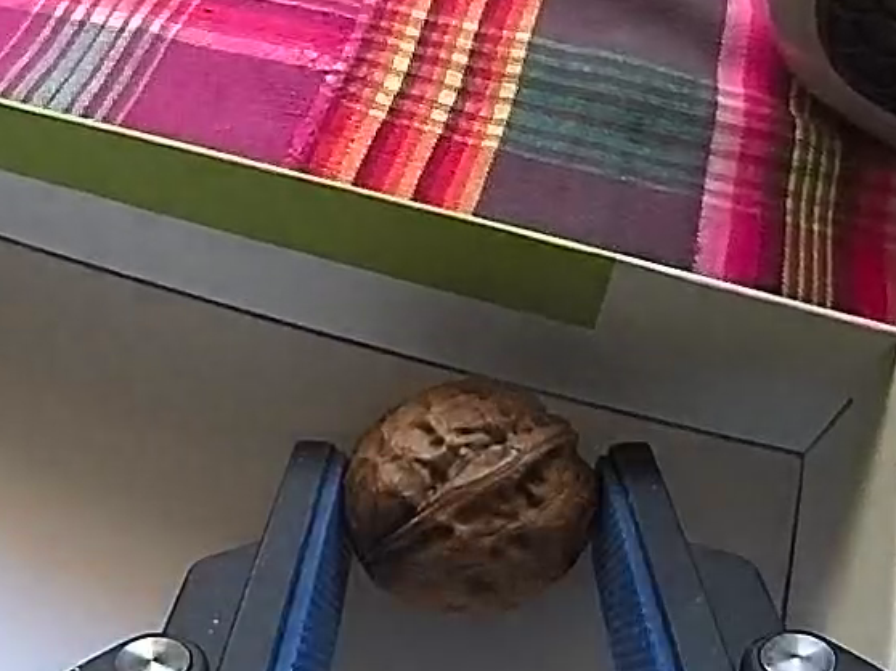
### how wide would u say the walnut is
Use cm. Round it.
3cm.

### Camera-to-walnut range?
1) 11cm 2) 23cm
1

